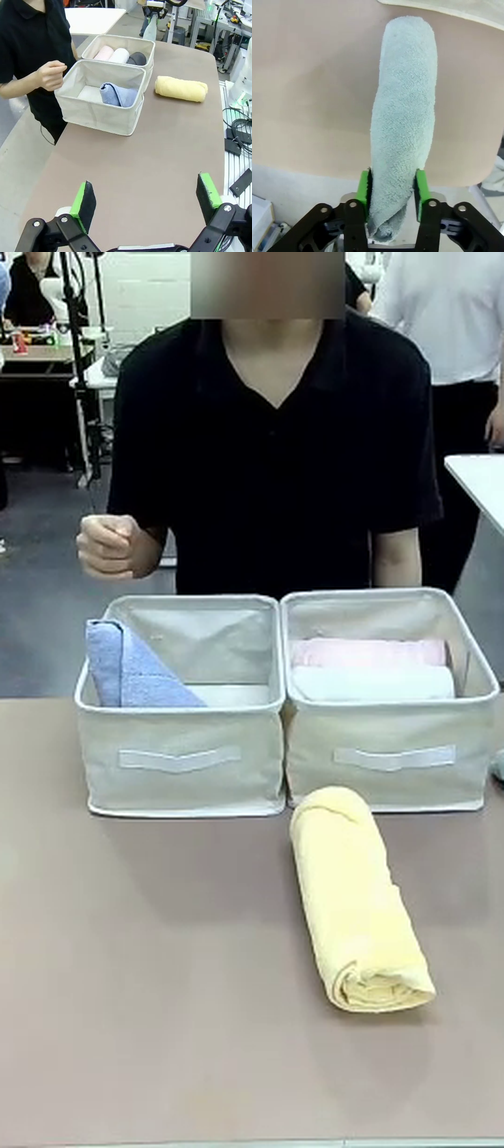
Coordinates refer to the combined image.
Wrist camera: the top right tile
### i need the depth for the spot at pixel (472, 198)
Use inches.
53.3 inches

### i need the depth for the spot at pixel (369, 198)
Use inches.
4.7 inches

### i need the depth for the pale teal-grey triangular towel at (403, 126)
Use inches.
5.3 inches

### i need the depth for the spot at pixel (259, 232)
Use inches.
48.6 inches

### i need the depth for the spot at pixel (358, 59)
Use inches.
10.8 inches

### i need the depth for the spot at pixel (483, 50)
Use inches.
10.1 inches

